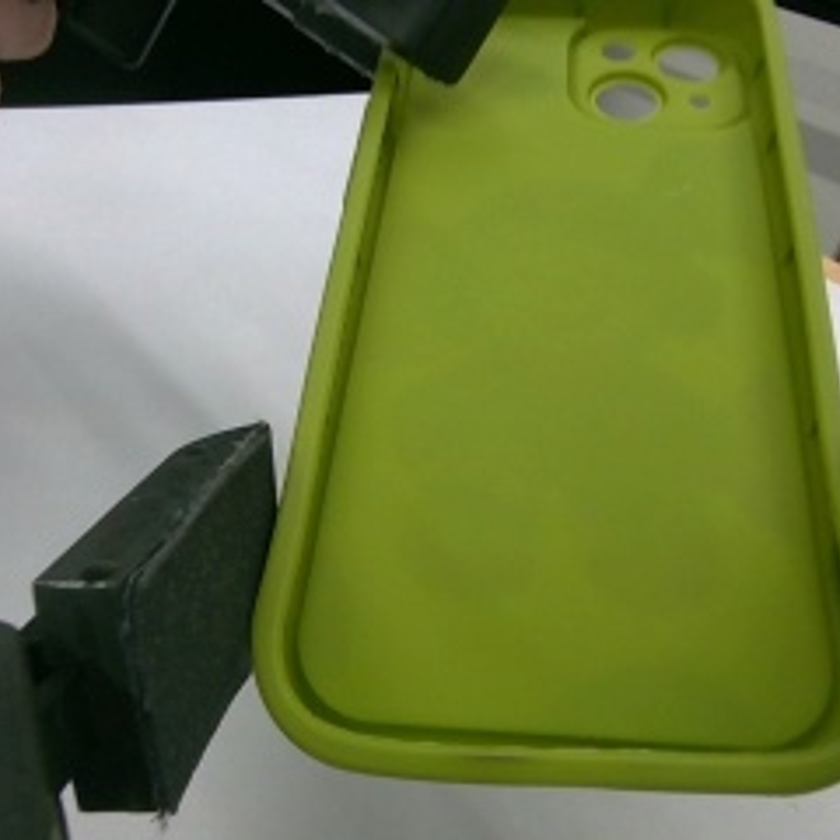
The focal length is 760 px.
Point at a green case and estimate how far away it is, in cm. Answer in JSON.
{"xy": [568, 603], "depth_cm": 8.9}
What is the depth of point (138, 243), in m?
0.319
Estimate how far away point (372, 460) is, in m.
0.100
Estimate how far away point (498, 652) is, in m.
0.087
